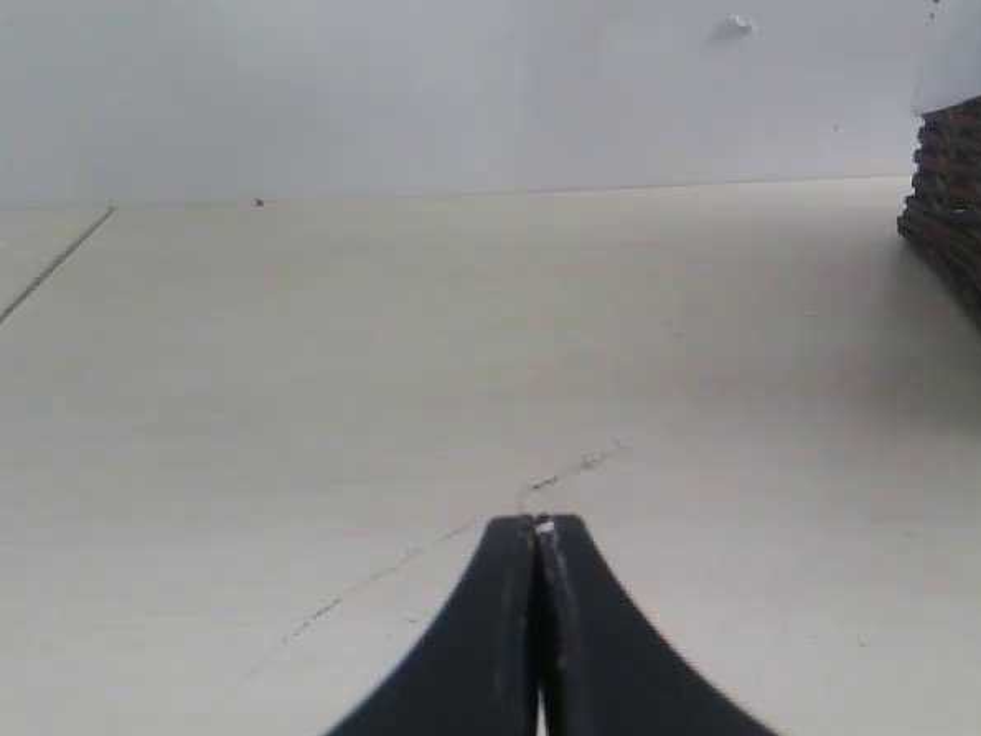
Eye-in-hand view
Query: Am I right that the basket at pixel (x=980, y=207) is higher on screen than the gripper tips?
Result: Yes.
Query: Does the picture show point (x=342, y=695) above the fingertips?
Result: No.
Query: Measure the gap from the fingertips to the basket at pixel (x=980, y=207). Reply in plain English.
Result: 42.0 centimetres in a straight line.
